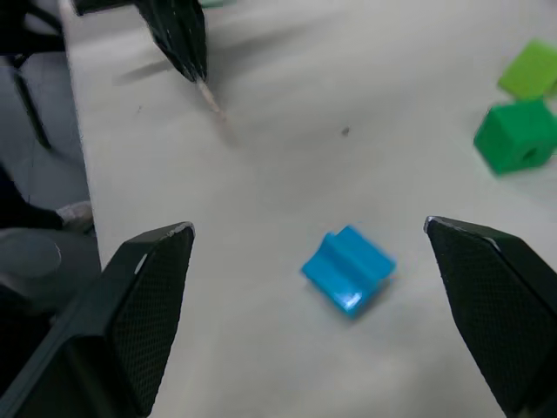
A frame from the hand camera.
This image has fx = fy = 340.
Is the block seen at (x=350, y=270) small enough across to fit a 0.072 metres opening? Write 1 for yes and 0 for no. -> 1
